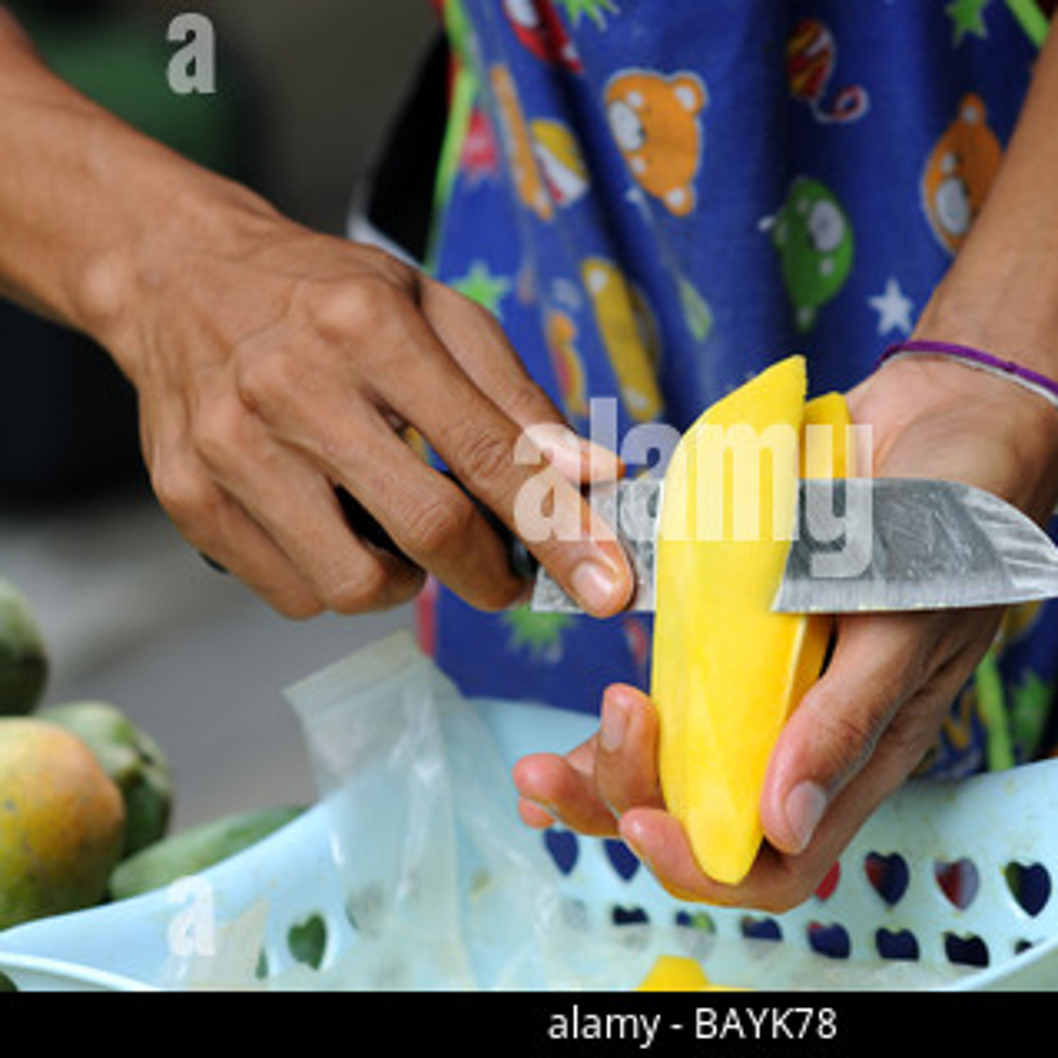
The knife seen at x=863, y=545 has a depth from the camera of 729 mm.
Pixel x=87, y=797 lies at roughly 832 mm from the camera.
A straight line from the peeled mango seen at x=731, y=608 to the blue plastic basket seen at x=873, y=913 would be 139 mm long.
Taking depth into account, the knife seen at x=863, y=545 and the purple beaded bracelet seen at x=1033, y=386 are 86 mm apart.
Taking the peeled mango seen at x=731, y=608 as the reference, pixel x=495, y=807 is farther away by 144 mm.
